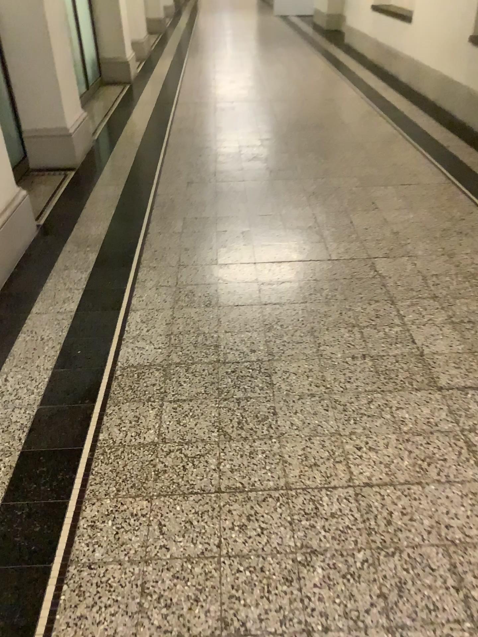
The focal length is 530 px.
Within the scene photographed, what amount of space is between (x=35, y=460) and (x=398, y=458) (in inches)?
44.9

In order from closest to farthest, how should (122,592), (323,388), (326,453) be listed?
(122,592)
(326,453)
(323,388)

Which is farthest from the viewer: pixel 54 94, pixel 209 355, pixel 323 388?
pixel 54 94

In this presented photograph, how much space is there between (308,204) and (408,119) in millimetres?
2196

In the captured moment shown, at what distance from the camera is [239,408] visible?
1.85m

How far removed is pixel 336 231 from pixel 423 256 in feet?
1.65

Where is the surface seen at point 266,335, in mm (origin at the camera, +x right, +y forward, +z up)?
(118, 2186, -101)

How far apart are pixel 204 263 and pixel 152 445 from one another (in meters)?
1.19

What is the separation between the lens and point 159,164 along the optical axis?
3.95 meters

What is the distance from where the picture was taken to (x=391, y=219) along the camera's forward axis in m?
3.11

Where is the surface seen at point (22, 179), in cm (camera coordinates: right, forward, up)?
(-127, 312, 78)

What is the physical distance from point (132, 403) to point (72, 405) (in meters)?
0.21

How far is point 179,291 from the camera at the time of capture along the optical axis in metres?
2.48

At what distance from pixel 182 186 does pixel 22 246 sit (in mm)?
1195

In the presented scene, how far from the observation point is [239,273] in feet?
8.54

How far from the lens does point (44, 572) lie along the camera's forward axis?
135cm

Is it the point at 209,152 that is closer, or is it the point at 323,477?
the point at 323,477

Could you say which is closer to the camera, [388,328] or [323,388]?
[323,388]

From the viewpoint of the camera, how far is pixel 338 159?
3.99 meters

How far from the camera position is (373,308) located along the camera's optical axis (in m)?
2.35

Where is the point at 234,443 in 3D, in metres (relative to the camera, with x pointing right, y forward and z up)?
(-0.01, 1.72, -0.43)

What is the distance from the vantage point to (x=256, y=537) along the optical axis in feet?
4.68

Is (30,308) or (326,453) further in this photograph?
(30,308)
